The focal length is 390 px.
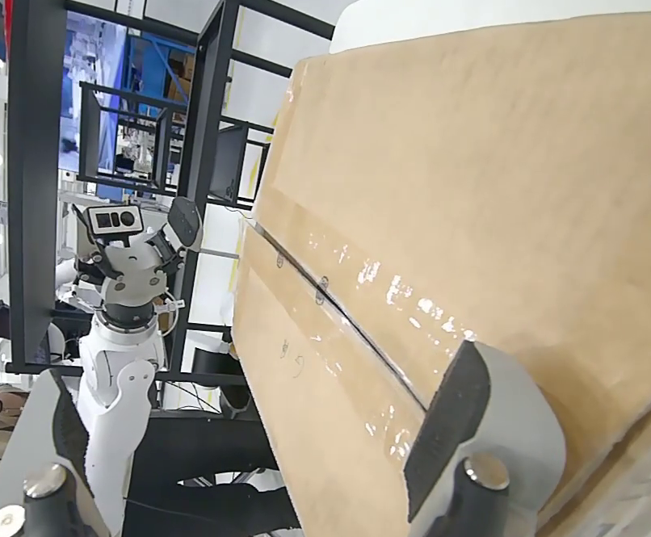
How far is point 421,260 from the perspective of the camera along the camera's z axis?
5.62 inches

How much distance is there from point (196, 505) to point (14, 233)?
0.717 metres

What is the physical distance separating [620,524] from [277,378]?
0.177m

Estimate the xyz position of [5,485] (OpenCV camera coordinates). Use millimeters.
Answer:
(-66, 45, 67)

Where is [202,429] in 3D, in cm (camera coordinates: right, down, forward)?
(-32.2, 42.5, 94.5)

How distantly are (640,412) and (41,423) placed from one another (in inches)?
5.06

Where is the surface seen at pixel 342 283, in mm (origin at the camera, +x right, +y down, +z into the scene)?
(7, 9, 186)

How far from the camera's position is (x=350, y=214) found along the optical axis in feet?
0.628

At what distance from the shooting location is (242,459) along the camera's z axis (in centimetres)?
97.8

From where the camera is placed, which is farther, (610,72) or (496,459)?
(610,72)

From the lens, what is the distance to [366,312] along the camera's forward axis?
0.166 meters

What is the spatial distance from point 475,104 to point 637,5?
0.210 meters

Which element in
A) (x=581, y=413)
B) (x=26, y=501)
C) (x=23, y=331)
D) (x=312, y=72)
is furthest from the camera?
(x=23, y=331)

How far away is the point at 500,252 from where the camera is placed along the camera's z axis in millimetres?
114

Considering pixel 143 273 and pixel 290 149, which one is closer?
pixel 290 149

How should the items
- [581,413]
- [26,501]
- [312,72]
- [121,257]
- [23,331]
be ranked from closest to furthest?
1. [26,501]
2. [581,413]
3. [312,72]
4. [121,257]
5. [23,331]

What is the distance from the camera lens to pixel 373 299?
0.533 ft

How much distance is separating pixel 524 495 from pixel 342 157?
17.0 centimetres

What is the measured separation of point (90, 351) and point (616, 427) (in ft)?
1.696

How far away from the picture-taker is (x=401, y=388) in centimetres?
14.1

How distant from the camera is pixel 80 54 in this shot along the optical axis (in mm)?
2545

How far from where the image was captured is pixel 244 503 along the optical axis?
3.026 feet

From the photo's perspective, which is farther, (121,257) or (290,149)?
(121,257)
